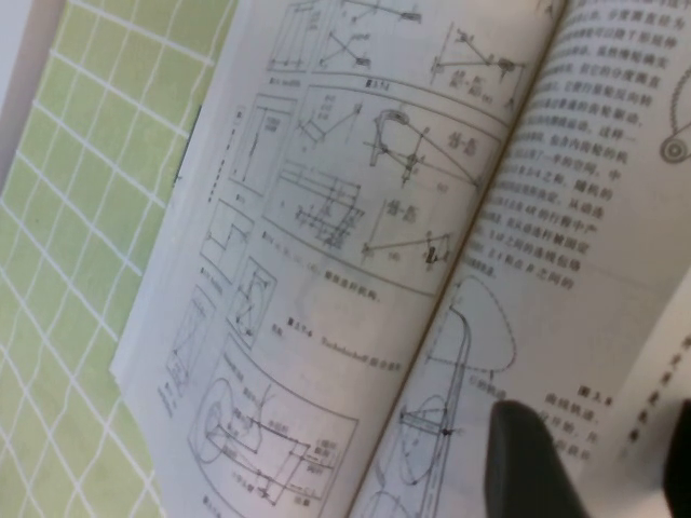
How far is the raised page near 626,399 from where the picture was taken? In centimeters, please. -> Around 15.5 cm
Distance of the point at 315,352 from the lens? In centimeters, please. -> Around 20.9 cm
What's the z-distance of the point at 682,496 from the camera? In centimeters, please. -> Around 11.3 cm
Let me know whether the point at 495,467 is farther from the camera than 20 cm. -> No
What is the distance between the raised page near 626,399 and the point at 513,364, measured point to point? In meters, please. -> Around 0.029 m
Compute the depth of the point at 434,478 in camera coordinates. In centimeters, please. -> Around 18.3 cm
